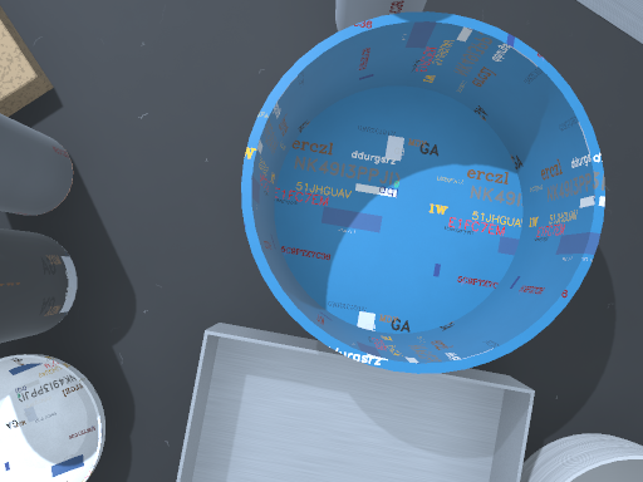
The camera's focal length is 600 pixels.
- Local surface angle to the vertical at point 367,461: 90°
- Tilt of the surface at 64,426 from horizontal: 0°
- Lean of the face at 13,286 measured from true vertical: 0°
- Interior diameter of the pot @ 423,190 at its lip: 16.5 cm
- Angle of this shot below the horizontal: 88°
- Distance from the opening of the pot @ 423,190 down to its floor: 9.1 cm
